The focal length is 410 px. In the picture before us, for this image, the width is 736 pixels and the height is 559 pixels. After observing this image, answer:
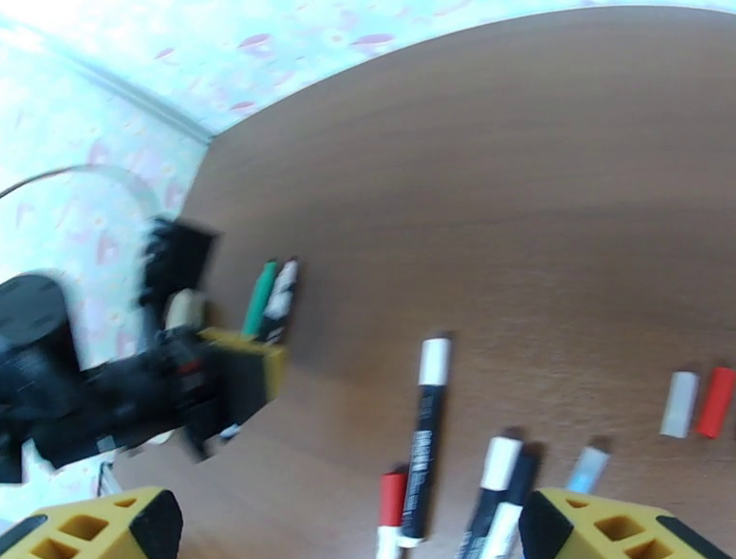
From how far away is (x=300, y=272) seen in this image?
41.0cm

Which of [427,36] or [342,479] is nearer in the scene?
[342,479]

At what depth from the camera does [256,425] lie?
36.9 cm

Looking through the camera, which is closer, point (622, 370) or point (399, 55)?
point (622, 370)

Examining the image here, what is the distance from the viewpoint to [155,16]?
46.4 centimetres

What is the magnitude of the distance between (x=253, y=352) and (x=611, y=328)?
0.23 m

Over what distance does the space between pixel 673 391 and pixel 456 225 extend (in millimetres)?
204

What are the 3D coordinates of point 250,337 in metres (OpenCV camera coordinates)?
(-0.121, 0.059, 0.401)

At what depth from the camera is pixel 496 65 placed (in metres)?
0.35

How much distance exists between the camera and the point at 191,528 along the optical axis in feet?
1.24

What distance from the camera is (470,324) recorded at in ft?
0.90

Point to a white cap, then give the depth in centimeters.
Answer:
(678, 404), 16.2 centimeters

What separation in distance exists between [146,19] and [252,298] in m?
0.51

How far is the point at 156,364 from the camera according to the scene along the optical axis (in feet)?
0.75

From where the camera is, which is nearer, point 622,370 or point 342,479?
point 622,370

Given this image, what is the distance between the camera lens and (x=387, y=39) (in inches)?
19.23

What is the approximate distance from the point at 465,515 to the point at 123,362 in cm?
24.6

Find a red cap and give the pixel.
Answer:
[718, 401]

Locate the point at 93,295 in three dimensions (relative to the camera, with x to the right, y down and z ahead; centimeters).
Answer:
(-51.4, 2.0, 62.5)
